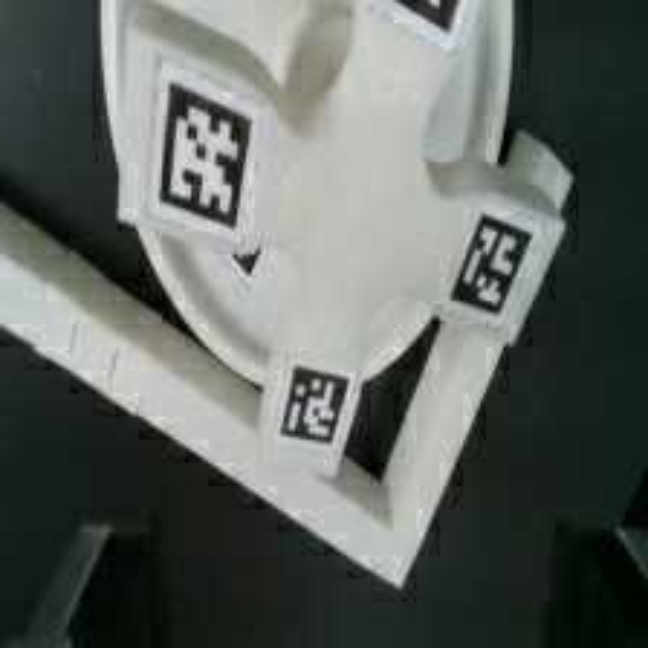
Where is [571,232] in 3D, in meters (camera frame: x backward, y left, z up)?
(-0.279, -0.148, 0.029)

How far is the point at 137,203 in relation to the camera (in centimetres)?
11.6

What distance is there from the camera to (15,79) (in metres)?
0.22

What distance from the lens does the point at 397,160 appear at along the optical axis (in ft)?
0.41

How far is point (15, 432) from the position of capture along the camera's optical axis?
260mm

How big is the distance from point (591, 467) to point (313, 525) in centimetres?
20.3

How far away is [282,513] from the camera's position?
0.974ft

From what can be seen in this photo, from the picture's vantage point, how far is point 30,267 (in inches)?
8.64

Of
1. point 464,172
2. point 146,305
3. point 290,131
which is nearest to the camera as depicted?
point 290,131

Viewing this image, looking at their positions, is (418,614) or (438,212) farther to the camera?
(418,614)

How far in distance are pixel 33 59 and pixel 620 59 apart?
0.31 metres

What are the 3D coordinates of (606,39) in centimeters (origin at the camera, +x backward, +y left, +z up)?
(-25.5, -15.4, 8.7)

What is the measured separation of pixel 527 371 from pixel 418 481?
90mm

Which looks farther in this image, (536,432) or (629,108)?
(536,432)

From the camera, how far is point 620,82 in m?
0.26

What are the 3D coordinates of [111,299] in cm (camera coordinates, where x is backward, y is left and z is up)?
(-23.7, 11.2, 0.5)

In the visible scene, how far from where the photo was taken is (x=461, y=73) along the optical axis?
24.4 cm

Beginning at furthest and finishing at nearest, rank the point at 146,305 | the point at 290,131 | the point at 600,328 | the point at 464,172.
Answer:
the point at 600,328
the point at 146,305
the point at 464,172
the point at 290,131

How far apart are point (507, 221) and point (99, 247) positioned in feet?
0.67

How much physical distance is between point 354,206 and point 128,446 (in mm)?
200

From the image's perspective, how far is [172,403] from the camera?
23.7 cm

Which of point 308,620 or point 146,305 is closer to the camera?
point 146,305

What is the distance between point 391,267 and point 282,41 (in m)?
0.12
